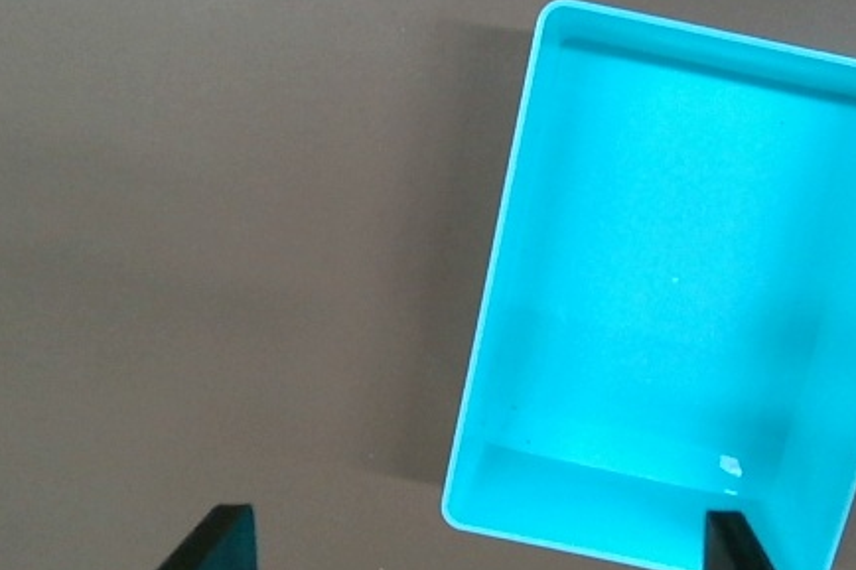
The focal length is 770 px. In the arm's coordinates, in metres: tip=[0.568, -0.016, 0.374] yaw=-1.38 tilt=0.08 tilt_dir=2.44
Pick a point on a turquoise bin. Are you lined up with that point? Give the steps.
Turquoise bin: pixel (553, 269)
Where the gripper would land: (550, 244)
Offset right in the image ≈ 0.001 m
Offset up in the image ≈ -0.019 m
Image right, in the arm's axes = (cos(yaw), sin(yaw)) = (cos(-1.38), sin(-1.38)) = (0.190, -0.982)
Image up, in the arm's axes = (-sin(yaw), cos(yaw)) = (0.982, 0.190)
Move = offset right · image right + offset up · image up = 0.001 · (0.190, -0.982) + (-0.019) · (0.982, 0.190) = (-0.018, -0.005) m
Target = tip + move = (0.568, -0.016) + (-0.018, -0.005) = (0.550, -0.021) m
Distance to move = √((-0.018)² + (-0.005)²) = 0.019 m
Lined up (within 0.02 m)? 0.019 < 0.02, so yes
